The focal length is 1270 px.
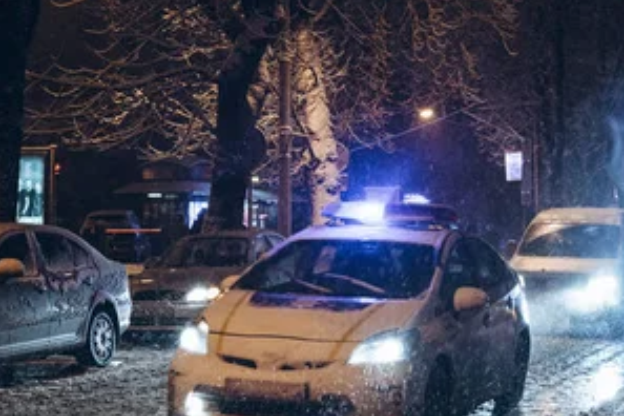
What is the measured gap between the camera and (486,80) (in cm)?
4162

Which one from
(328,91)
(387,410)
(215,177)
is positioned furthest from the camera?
(328,91)

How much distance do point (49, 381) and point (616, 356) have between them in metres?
7.46

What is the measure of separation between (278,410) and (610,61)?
33657mm

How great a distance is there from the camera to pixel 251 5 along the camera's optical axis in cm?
2173

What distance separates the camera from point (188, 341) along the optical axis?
30.7ft

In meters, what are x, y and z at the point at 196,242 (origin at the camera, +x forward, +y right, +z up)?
(17.68, -1.61, -0.48)

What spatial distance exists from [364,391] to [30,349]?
5.84 meters

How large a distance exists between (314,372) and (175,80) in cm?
1701

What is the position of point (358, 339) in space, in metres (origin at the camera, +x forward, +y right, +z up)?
(8.89, 0.32, -0.92)

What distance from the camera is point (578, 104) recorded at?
40920 millimetres

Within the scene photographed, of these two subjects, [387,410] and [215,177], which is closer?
[387,410]

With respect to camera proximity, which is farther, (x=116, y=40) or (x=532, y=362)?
(x=116, y=40)

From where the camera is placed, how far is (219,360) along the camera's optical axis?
905cm

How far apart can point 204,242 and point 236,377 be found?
29.0 feet

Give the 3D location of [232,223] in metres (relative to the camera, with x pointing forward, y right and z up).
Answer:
(23.06, -1.45, -0.29)

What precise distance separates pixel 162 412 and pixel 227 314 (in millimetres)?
2294

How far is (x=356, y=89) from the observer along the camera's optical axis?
3042cm

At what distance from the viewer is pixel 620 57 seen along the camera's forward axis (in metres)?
40.4

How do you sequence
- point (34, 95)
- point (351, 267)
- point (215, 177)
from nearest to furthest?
point (351, 267), point (215, 177), point (34, 95)

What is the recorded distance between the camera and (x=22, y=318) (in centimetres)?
1335

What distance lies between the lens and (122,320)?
15.6 meters
